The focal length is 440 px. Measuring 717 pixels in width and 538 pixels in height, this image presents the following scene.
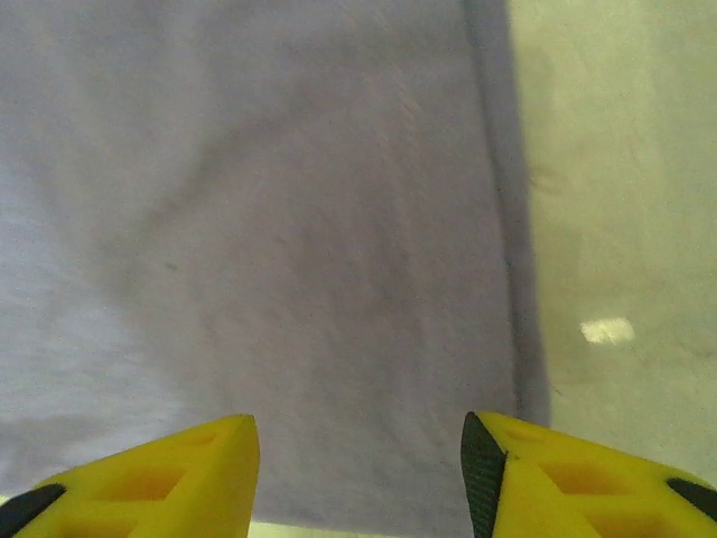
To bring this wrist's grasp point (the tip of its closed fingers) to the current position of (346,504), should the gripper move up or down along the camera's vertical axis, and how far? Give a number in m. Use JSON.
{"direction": "down", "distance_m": 0.038}

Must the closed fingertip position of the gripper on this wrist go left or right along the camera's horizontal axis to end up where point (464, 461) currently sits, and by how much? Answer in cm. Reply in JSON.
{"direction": "right", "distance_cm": 2.2}

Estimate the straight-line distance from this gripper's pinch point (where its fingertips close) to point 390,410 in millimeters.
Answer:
30

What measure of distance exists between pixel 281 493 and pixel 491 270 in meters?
0.099

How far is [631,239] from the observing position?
0.093 metres

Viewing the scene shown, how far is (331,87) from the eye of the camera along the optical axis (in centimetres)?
9.8

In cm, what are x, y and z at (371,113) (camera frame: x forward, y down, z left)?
(9.8, -3.5, -0.4)

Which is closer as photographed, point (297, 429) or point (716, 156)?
point (716, 156)

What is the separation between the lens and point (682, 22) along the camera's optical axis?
3.12 inches

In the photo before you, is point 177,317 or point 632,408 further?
point 177,317

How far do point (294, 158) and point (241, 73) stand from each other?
2.3 cm

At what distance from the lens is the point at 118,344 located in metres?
0.138

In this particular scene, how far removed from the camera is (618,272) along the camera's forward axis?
0.314 ft

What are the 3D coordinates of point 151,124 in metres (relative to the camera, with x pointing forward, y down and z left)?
(0.111, -0.037, 0.051)

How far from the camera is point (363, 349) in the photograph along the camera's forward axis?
0.117 m

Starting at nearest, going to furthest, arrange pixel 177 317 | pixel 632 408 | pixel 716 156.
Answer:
pixel 716 156 → pixel 632 408 → pixel 177 317

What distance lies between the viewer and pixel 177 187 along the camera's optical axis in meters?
0.115

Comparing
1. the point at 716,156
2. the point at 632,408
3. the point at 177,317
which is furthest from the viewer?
the point at 177,317

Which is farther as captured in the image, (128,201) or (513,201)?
(128,201)

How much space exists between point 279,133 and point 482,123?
4.6cm

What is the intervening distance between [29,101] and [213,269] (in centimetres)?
6.7

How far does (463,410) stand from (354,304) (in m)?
0.041

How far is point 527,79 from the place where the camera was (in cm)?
8.8

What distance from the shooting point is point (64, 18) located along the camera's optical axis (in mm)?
107

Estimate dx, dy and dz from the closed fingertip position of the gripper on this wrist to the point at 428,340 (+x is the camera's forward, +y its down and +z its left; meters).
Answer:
(0.019, -0.017, -0.018)

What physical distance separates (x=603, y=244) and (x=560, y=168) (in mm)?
19

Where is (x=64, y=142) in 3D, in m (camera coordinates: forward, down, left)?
(0.119, -0.035, 0.079)
